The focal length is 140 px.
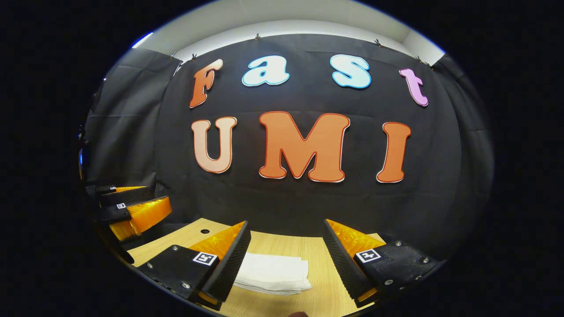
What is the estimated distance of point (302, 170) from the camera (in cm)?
55.7

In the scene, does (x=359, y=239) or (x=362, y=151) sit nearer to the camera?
(x=359, y=239)

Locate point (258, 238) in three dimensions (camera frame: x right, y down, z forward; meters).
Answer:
(-0.126, 0.444, 0.618)

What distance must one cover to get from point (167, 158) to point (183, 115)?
0.321m

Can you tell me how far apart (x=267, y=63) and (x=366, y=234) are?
3.716ft

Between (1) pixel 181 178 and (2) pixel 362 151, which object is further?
(1) pixel 181 178

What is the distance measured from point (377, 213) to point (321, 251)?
340 mm

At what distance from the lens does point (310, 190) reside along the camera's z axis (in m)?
0.570

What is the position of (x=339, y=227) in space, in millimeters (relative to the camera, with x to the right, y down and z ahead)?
(56, 74, 118)

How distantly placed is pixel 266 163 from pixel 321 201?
30.0cm

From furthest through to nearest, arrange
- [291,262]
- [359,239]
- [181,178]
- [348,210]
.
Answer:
[181,178] → [348,210] → [291,262] → [359,239]

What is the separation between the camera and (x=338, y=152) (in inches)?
20.55

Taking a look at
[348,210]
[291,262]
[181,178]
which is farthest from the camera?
[181,178]

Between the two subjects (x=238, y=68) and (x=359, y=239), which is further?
(x=238, y=68)

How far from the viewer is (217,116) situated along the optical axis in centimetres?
61.1

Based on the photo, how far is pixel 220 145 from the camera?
0.609 m

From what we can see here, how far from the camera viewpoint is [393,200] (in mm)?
509

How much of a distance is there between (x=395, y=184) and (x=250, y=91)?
0.836m

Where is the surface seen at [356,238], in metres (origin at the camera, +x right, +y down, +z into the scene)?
(0.064, 0.075, 0.092)

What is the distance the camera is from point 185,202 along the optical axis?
714mm

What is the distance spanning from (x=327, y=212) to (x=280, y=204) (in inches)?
8.65

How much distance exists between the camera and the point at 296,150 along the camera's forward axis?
546mm

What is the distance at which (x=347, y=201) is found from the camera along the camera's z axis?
0.554 m
